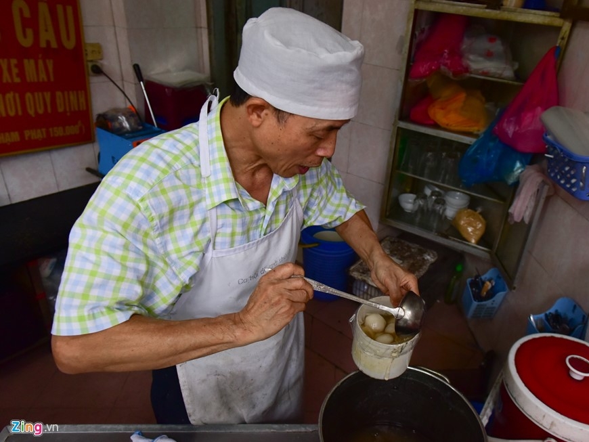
Query: Which lies at the greater depth: the pink plastic bag seen at (531,109) or the red plastic lid?
Result: The pink plastic bag
Query: Depth reading at point (197,180)? Round it.
Result: Approximately 100 cm
Query: What distance separates the white chef hat from the camera? Round it.
Result: Approximately 91 cm
Query: Depth of point (157,10) from the viewer? Round it.
Result: Approximately 225 cm
